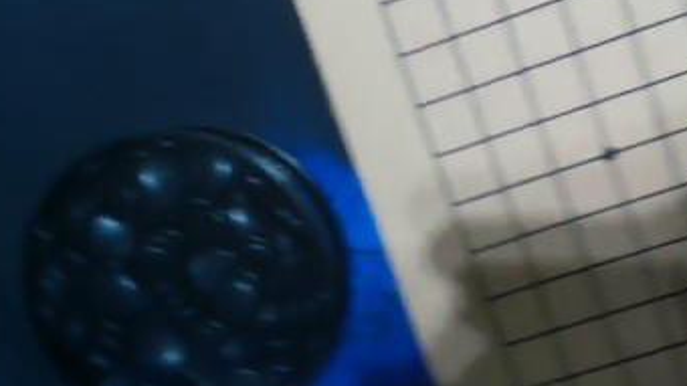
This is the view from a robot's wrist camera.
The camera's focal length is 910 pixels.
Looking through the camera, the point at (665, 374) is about 15.8in away.
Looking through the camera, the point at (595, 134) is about 15.4in away.
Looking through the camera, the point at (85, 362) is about 15.1in away.
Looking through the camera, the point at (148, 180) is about 14.7in away.
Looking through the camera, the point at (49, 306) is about 15.0in away.
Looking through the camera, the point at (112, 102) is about 16.3in away.
